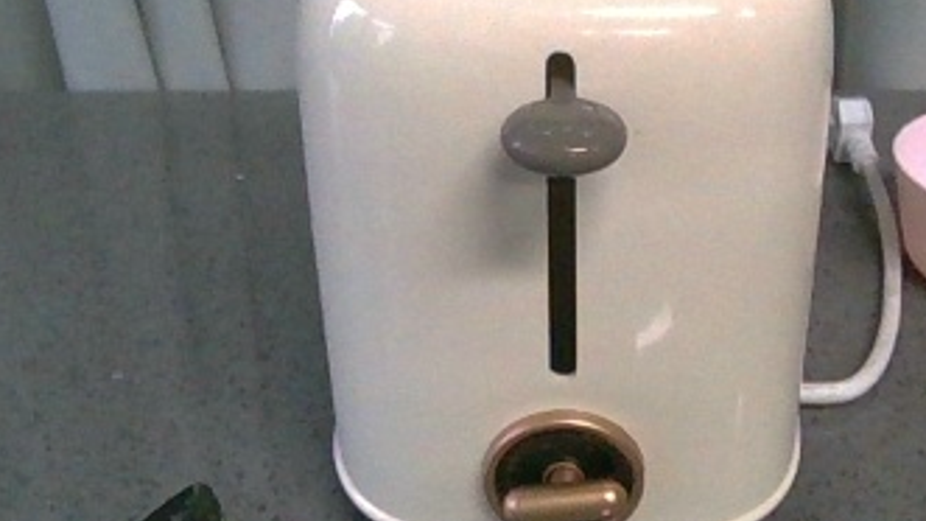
Q1. How far away from the viewer does the toaster at (566, 121) sit, in centimeters?
A1. The camera is 21.0 centimeters from the toaster at (566, 121).

Q2. Tell me the sideways distance I'd have to cover to line up with the toaster at (566, 121). (in centimeters)
A2. Roughly 1.0 centimeters left.

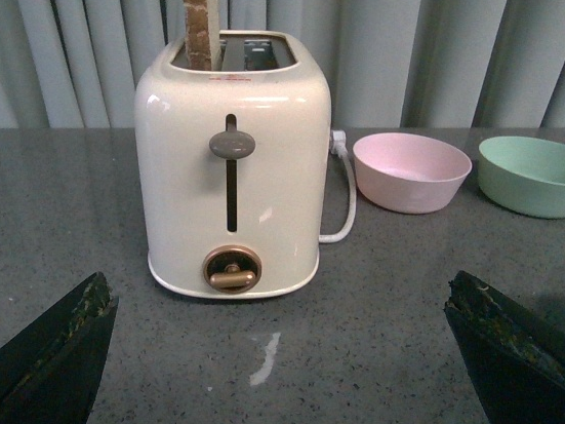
Q3. How far away from the viewer does the toaster at (233, 139) sit, in centimeters?
A3. The camera is 21.0 centimeters from the toaster at (233, 139).

Q4. Tell me the sideways distance I'd have to cover to line up with the toaster at (233, 139). (in centimeters)
A4. Roughly 1.0 centimeters left.

